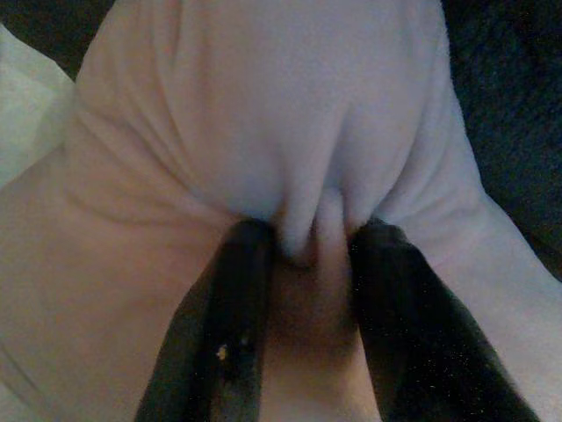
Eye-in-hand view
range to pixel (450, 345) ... 0.058 m
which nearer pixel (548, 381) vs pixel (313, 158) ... pixel (313, 158)
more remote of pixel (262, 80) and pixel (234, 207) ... pixel (234, 207)
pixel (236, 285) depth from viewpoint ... 0.068 m
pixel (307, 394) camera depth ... 0.090 m
